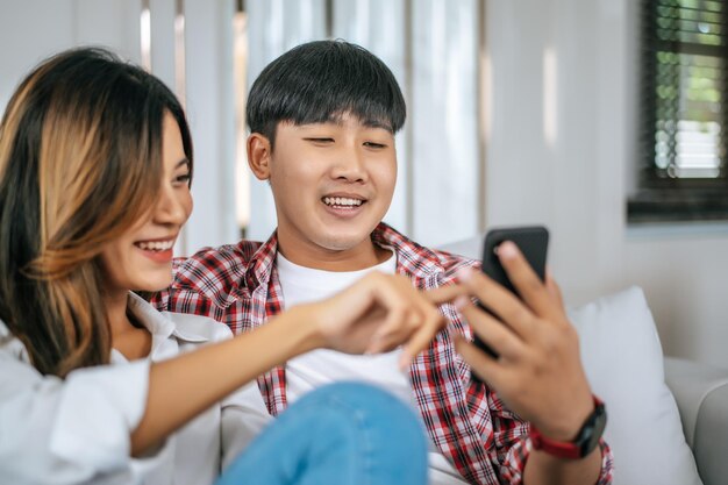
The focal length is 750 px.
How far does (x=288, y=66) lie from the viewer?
1.32 metres

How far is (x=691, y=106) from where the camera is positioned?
2.78 meters

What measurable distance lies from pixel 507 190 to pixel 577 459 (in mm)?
1423

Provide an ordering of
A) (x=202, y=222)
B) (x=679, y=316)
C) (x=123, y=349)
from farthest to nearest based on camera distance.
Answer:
(x=679, y=316) > (x=202, y=222) > (x=123, y=349)

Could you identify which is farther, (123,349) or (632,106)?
(632,106)

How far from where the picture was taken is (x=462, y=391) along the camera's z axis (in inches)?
49.9

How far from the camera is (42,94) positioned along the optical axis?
87 centimetres

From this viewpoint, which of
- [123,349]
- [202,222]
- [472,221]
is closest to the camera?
[123,349]

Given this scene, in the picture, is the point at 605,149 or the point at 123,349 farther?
the point at 605,149

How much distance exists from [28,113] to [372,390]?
516 millimetres

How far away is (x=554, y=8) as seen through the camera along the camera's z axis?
7.59 ft

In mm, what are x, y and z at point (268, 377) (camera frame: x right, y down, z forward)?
(-161, 227, 1257)

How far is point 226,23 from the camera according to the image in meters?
1.82

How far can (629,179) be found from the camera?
107 inches

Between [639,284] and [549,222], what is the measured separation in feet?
1.50

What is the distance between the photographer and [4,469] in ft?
2.27

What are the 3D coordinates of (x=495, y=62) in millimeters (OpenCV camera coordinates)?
(389, -531, 2205)

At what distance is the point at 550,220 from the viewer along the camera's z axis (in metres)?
2.33

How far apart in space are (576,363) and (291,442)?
1.06ft

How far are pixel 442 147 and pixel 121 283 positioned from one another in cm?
134

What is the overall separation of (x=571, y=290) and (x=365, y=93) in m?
1.33

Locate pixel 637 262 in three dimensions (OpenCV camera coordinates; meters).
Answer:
(0.93, 0.07, 2.53)

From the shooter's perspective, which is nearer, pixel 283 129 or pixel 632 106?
pixel 283 129
